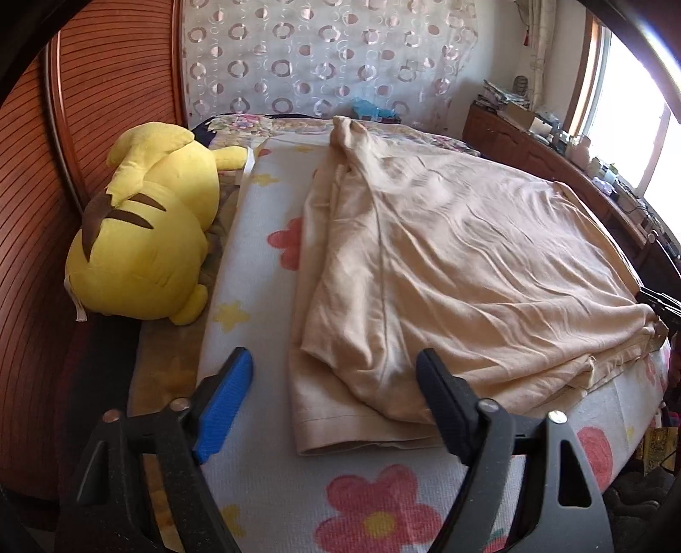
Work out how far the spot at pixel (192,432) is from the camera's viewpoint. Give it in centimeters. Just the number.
6.2
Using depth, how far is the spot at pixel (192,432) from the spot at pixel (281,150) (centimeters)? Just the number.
29.8
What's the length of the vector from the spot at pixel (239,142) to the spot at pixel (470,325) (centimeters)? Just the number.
101.9
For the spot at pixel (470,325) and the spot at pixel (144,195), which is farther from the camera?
spot at pixel (144,195)
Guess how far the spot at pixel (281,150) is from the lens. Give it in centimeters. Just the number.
27.7
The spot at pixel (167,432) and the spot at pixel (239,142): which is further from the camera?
spot at pixel (239,142)
